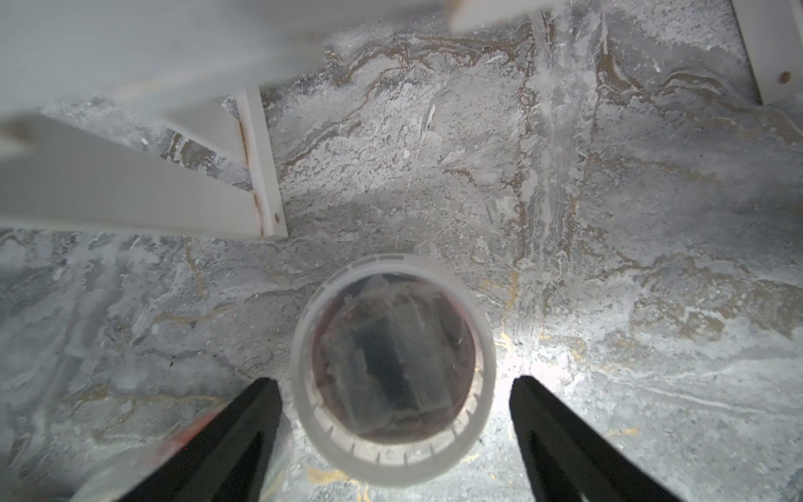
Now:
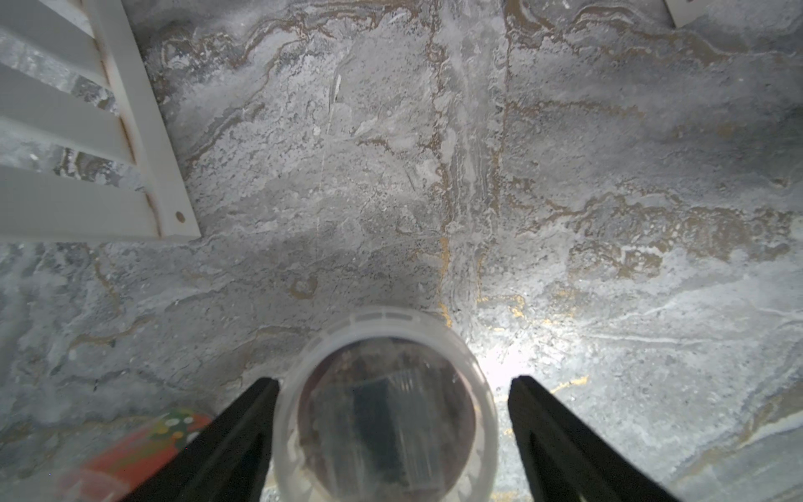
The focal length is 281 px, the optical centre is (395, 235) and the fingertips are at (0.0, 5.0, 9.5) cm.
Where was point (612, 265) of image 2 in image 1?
[675, 323]
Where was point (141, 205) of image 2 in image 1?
[250, 205]
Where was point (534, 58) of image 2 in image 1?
[620, 115]
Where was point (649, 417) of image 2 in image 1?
[694, 477]
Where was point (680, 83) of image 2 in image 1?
[760, 158]
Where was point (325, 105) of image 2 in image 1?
[417, 131]
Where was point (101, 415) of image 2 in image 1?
[174, 390]
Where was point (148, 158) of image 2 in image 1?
[259, 162]
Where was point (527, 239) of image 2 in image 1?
[594, 285]
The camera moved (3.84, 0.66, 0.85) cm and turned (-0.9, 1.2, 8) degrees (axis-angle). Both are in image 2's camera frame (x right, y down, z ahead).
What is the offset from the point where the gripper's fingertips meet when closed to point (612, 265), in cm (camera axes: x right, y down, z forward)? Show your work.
In image 1: (675, 323)
Lens distortion: small
Without the rotation = (675, 323) rotated by (0.9, -1.2, -8) degrees = (671, 278)
Parallax in x = 671 - 612 = 59 px
Pixels from centre = 671 - 395 = 276 px
Depth = (focal length * move right - pixels from centre * move ahead) / parallax = (281 * 3.84 - 276 * 0.85) / 59 = (1079.04 - 234.6) / 59 = 844.44 / 59 = 14.3 cm
Right of the camera = (x - centre x) * depth / focal length = (612 - 395) * 14.3 / 281 = 11.0 cm
Down from the camera = (y - centre y) * depth / focal length = (265 - 235) * 14.3 / 281 = 1.5 cm
From the fingertips = (right, down, depth) - fingertips = (11.0, 1.5, 14.3) - (0.0, 5.0, 9.5) = (11.0, -3.5, 4.8) cm
Between the fingers? no
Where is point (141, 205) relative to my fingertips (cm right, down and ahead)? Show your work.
In image 1: (250, 205)
Lens distortion: small
Without the rotation = (250, 205) rotated by (0.9, -1.2, -8) degrees = (239, 221)
Parallax in x = 239 - 141 = 98 px
Pixels from centre = 239 - 395 = -156 px
Depth = (focal length * move right - pixels from centre * move ahead) / parallax = (281 * 3.84 - (-156) * 0.85) / 98 = (1079.04 - (-132.6)) / 98 = 1211.64 / 98 = 12.4 cm
Right of the camera = (x - centre x) * depth / focal length = (141 - 395) * 12.4 / 281 = -11.2 cm
Down from the camera = (y - centre y) * depth / focal length = (205 - 235) * 12.4 / 281 = -1.3 cm
From the fingertips = (right, down, depth) - fingertips = (-11.2, -1.3, 12.4) - (0.0, 5.0, 9.5) = (-11.2, -6.3, 2.9) cm
Between the fingers? no
